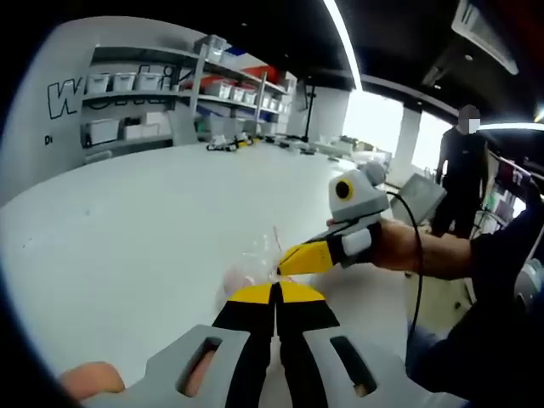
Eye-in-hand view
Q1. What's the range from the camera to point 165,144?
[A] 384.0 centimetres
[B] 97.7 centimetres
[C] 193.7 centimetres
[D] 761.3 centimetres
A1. C

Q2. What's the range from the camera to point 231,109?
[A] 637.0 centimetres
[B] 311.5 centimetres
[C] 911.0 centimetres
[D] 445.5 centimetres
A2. B

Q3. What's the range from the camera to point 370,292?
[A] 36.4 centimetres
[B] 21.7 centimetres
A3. B

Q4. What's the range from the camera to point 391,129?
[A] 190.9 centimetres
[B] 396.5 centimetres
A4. B

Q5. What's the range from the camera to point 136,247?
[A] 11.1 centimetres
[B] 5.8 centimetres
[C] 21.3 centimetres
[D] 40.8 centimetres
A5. C

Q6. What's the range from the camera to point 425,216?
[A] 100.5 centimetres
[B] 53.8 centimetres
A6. B

